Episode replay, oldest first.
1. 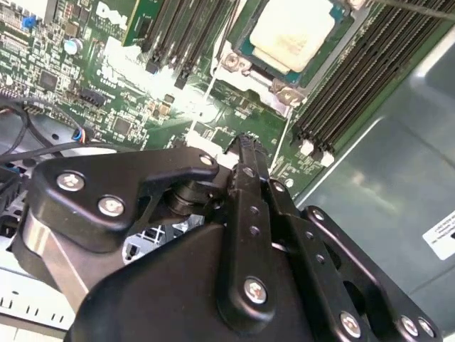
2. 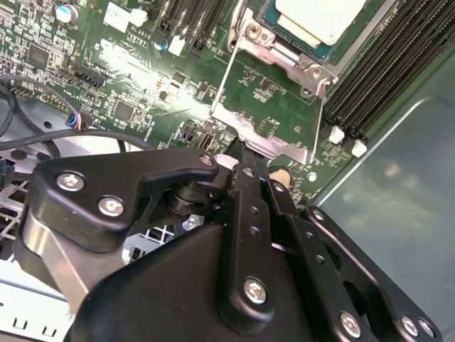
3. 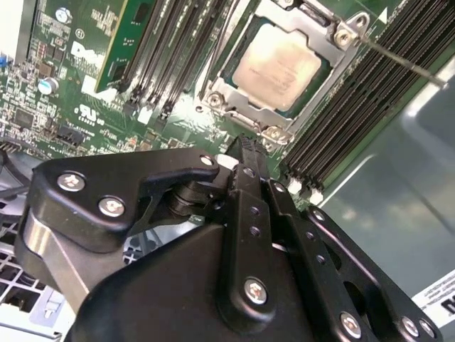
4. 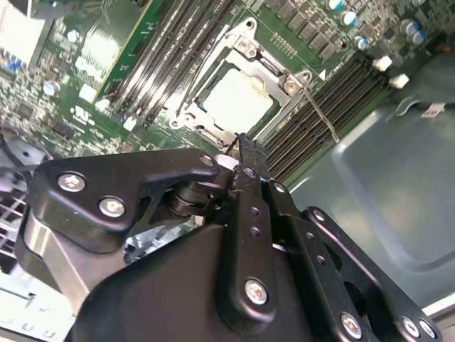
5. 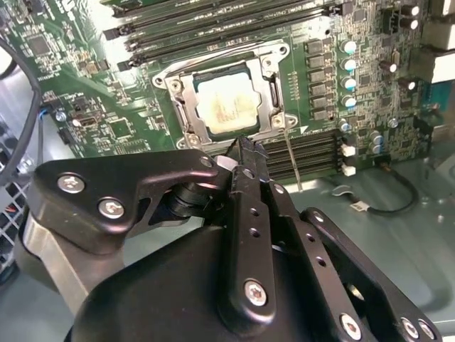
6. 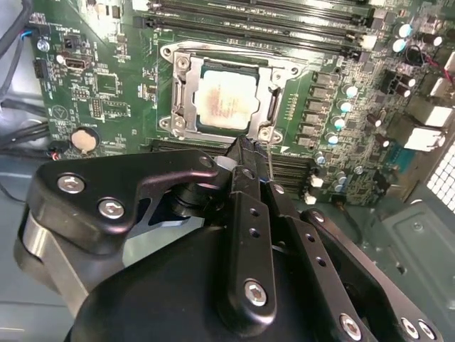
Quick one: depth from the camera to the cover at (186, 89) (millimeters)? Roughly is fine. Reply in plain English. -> From the viewpoint of this photo, the cover at (186, 89) is 209 mm away.
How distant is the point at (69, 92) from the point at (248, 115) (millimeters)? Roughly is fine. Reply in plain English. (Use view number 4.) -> Between the point at (248, 115) and the point at (69, 92), the distance is 141 mm.
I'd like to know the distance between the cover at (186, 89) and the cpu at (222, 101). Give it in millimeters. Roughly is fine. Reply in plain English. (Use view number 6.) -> The cpu at (222, 101) lies at a distance from the cover at (186, 89) of about 28 mm.
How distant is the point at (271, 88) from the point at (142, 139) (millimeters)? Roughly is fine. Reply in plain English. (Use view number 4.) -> The distance separating the point at (142, 139) and the point at (271, 88) is roughly 116 mm.
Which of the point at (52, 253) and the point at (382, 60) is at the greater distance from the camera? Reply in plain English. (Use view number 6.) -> Of the point at (52, 253) and the point at (382, 60), the more distant from the viewpoint is the point at (382, 60).
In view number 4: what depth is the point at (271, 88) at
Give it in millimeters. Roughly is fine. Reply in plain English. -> The camera is separated from the point at (271, 88) by 210 mm.
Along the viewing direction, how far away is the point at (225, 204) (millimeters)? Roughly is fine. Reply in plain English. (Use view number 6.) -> The depth of the point at (225, 204) is 101 mm.
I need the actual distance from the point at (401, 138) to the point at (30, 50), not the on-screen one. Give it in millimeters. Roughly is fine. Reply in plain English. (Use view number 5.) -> The real-world distance between the point at (401, 138) and the point at (30, 50) is approximately 298 mm.
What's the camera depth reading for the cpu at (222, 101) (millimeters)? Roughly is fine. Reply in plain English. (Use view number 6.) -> The distance from the camera to the cpu at (222, 101) is 213 mm.
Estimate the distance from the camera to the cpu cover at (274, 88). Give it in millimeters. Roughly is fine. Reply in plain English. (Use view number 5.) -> Seen from the camera, the cpu cover at (274, 88) lies at a depth of 212 mm.
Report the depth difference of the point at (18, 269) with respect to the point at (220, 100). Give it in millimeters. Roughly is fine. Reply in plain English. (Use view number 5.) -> Along the viewing axis, the point at (18, 269) lies beyond the point at (220, 100) by 42 mm.
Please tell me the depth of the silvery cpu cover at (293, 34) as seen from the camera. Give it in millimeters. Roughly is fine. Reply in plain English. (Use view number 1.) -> Along the camera's viewing axis, the silvery cpu cover at (293, 34) is 177 mm out.
